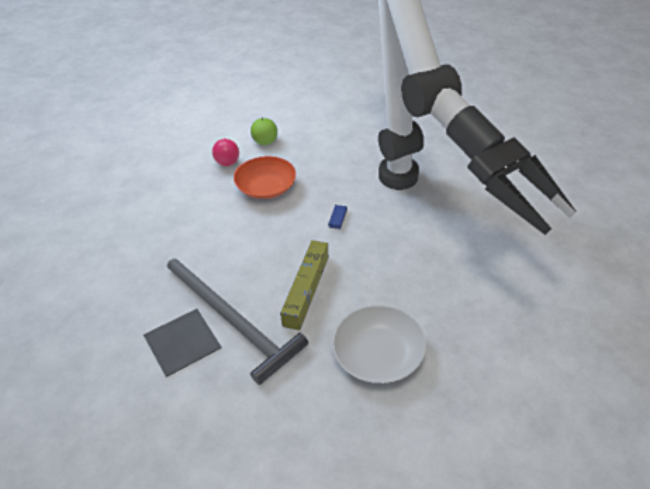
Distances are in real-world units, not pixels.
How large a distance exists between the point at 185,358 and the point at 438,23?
4.564ft

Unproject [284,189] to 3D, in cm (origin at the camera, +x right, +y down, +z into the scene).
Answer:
(-8.6, -11.8, 125.0)

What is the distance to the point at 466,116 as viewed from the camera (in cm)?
90.3

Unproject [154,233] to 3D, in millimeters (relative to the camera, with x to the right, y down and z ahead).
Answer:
(-356, -23, 1222)

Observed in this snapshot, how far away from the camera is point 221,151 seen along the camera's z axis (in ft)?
4.342

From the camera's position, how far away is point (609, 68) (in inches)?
64.26

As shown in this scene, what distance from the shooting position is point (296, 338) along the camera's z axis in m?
0.988

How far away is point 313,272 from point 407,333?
20.8cm

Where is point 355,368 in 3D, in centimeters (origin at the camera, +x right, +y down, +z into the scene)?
(5.1, 20.9, 95.9)

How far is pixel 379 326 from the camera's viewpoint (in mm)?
1023

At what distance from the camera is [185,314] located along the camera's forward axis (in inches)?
41.84

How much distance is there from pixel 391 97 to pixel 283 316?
0.497 meters

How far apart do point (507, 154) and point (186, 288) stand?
0.636m

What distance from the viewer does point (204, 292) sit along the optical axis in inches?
42.19

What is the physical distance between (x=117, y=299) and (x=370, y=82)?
3.007ft

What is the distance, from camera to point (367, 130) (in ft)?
4.769

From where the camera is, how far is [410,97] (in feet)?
3.137
